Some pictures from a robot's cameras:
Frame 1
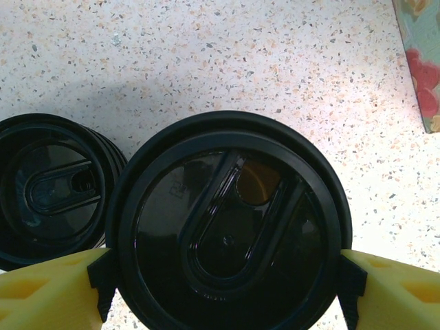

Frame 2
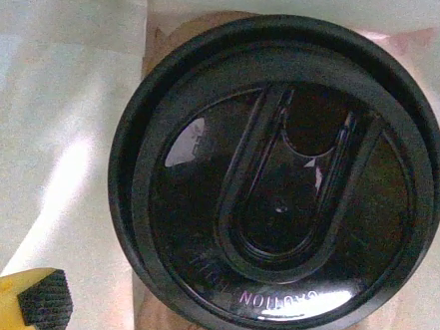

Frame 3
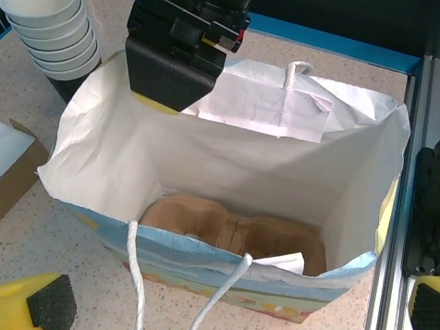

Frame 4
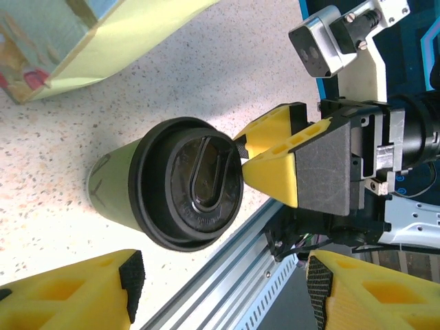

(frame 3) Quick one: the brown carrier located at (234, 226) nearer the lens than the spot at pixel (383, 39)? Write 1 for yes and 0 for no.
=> 1
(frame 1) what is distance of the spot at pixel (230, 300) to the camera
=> 3.5 in
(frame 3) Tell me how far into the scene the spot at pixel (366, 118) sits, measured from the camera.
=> 9.7 in
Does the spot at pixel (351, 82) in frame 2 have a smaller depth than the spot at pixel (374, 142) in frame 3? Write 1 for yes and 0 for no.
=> 1
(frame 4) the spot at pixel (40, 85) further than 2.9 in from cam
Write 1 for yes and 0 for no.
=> 1
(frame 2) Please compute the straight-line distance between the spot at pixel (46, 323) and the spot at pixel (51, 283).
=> 0.3 in
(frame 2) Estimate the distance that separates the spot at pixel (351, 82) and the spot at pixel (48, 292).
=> 3.3 in
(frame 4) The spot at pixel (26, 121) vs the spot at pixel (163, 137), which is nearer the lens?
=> the spot at pixel (163, 137)
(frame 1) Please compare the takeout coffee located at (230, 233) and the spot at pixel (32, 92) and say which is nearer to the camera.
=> the takeout coffee located at (230, 233)
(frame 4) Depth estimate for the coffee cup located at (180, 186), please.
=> 6.0 in
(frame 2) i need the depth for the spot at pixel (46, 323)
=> 3.6 in
